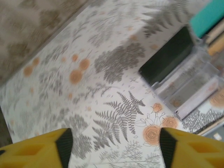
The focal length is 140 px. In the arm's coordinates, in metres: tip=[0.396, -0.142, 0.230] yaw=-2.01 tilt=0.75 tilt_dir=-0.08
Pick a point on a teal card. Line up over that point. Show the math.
Teal card: pixel (208, 17)
Going straight down, the gripper lands at: (146, 122)
Gap right in the picture ≈ 0.107 m
Gap up in the picture ≈ 0.149 m
Picture right, in the arm's axes = (cos(yaw), sin(yaw)) = (cos(-2.01), sin(-2.01)) = (-0.425, -0.905)
Picture up, in the arm's axes = (-sin(yaw), cos(yaw)) = (0.905, -0.425)
Move = gap right * picture right + gap up * picture up = 0.107 * (-0.425, -0.905) + 0.149 * (0.905, -0.425) = (0.089, -0.160) m
Goal = tip + move = (0.396, -0.142) + (0.089, -0.160) = (0.485, -0.302) m
Length of the move = sqrt(0.089^2 + (-0.160)^2) = 0.183 m
Already lined up (within 0.02 m)? 0.183 >= 0.02, so no
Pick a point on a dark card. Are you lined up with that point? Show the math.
Dark card: pixel (168, 59)
Going straight down, the gripper lands at: (146, 122)
Gap right in the picture ≈ 0.047 m
Gap up in the picture ≈ 0.092 m
Picture right, in the arm's axes = (cos(yaw), sin(yaw)) = (cos(-2.01), sin(-2.01)) = (-0.425, -0.905)
Picture up, in the arm's axes = (-sin(yaw), cos(yaw)) = (0.905, -0.425)
Move = gap right * picture right + gap up * picture up = 0.047 * (-0.425, -0.905) + 0.092 * (0.905, -0.425) = (0.063, -0.082) m
Goal = tip + move = (0.396, -0.142) + (0.063, -0.082) = (0.459, -0.224) m
Length of the move = sqrt(0.063^2 + (-0.082)^2) = 0.103 m
Lined up (within 0.02 m)? 0.103 >= 0.02, so no
